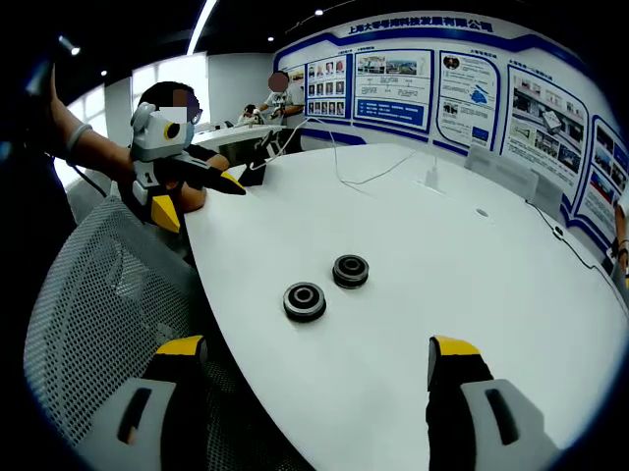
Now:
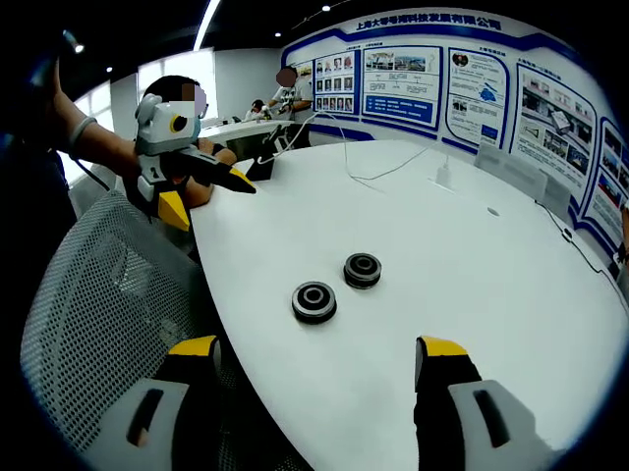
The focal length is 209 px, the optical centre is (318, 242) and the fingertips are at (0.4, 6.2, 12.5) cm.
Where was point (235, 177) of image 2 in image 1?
[226, 180]
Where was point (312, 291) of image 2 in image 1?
[302, 291]
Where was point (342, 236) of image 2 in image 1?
[331, 239]
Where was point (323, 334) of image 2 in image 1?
[314, 332]
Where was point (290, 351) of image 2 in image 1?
[282, 349]
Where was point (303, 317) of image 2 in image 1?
[294, 316]
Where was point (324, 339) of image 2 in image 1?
[315, 337]
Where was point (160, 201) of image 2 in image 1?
[153, 205]
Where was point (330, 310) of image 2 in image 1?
[320, 309]
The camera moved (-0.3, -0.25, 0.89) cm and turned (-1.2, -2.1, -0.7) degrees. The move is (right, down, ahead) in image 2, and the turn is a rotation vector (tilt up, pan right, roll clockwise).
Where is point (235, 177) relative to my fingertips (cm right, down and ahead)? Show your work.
Same point in image 1: (226, 180)
Lens distortion: small
Corrected for the turn = (226, 180) rotated by (1.2, 2.1, 0.7) degrees = (235, 175)
Disparity in y = 175 - 177 = -2 px, too small to triangulate
Depth by eye ≈ 21.2 cm
Right of the camera ≈ -9.3 cm
Down from the camera ≈ -7.3 cm
Offset = (right, down, depth) - fingertips = (-9.3, -7.3, 21.2) - (0.4, 6.2, 12.5) = (-9.7, -13.5, 8.7) cm
Between the fingers? no
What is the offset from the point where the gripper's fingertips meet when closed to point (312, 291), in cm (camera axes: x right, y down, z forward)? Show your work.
Same point in image 1: (302, 291)
Lens distortion: small
Corrected for the turn = (302, 291) rotated by (1.2, 2.1, 0.7) degrees = (309, 286)
Disparity in y = 286 - 291 = -5 px, too small to triangulate
Depth by eye ≈ 19.8 cm
Right of the camera ≈ -0.6 cm
Down from the camera ≈ 4.8 cm
Offset = (right, down, depth) - fingertips = (-0.6, 4.8, 19.8) - (0.4, 6.2, 12.5) = (-1.0, -1.4, 7.3) cm
Between the fingers? no
